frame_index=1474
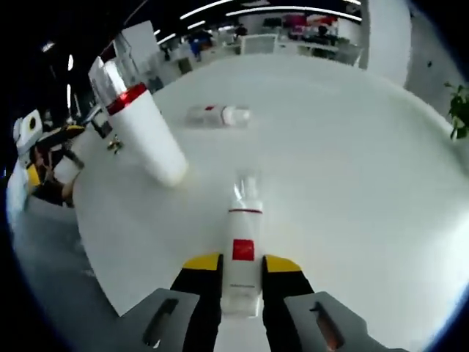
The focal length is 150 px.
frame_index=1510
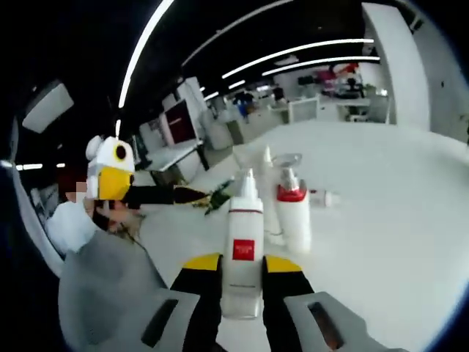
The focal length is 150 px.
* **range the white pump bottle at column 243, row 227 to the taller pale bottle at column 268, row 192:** 11.2 cm.
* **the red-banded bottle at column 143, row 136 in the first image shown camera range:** 12.1 cm.
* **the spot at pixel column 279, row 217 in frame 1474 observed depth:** 14.3 cm.
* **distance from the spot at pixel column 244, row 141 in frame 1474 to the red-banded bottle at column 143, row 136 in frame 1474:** 13.6 cm.
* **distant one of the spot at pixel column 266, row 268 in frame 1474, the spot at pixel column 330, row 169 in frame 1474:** The spot at pixel column 330, row 169 in frame 1474.
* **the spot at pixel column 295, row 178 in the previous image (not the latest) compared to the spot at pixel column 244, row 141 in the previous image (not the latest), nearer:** The spot at pixel column 295, row 178 in the previous image (not the latest).
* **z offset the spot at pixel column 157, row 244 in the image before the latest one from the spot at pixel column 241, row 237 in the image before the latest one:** 4.1 cm.
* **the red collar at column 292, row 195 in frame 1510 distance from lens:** 18.2 cm.
